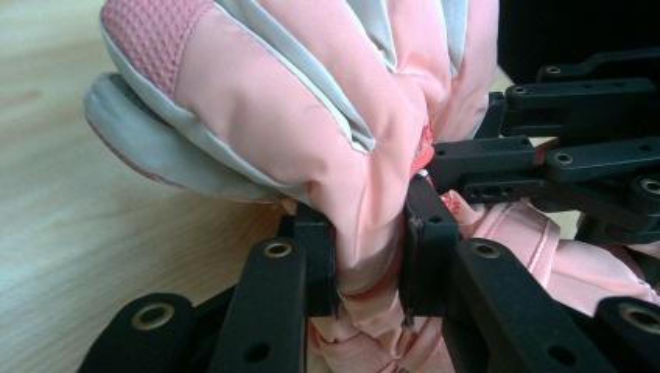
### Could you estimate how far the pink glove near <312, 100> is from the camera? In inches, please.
The pink glove near <312, 100> sits about 2.9 inches away.

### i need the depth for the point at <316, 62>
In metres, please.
Approximately 0.072 metres.

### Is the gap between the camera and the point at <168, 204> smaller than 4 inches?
no

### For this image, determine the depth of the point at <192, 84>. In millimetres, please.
I'd estimate 68 millimetres.

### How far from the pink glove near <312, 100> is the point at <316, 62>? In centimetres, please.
They're about 0.8 centimetres apart.

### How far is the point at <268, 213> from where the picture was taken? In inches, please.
6.8 inches, roughly.

